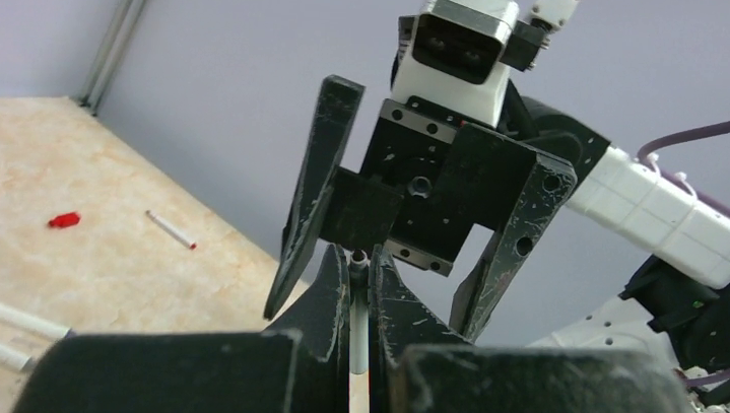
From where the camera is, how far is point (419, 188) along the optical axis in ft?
0.827

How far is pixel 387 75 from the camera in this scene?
70.6cm

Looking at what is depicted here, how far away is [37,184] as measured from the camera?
547mm

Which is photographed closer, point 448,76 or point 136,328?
point 448,76

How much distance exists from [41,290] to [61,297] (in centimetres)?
1.9

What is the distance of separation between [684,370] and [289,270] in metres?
0.375

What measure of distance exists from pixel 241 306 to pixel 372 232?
0.398 metres

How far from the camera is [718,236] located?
353 mm

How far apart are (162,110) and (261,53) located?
224 millimetres

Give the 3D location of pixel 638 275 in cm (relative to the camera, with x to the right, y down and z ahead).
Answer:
(27.2, 6.9, 43.6)

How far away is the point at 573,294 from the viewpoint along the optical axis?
727mm

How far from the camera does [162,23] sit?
76.5cm

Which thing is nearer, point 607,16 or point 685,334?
point 685,334

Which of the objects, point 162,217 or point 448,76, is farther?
point 162,217

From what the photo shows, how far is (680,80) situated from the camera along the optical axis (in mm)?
618

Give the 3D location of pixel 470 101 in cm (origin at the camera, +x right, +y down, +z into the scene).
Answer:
(5.5, -5.5, 23.0)

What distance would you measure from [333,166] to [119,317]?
37.2cm

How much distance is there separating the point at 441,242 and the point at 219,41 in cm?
65.0

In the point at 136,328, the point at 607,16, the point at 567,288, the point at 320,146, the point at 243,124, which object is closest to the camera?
the point at 320,146

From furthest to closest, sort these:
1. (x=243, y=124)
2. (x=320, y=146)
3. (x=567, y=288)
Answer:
1. (x=243, y=124)
2. (x=567, y=288)
3. (x=320, y=146)

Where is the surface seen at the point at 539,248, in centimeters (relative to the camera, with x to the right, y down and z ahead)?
(28.6, 6.8, 72.0)

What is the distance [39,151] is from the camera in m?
0.594

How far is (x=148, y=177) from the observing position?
706mm
